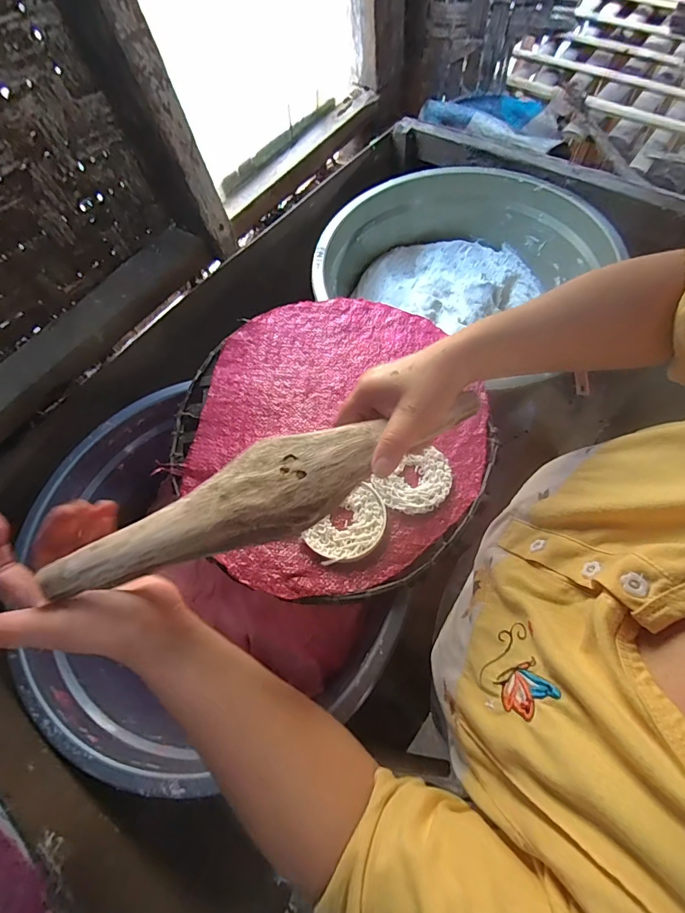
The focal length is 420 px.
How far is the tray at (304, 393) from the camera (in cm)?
46.9
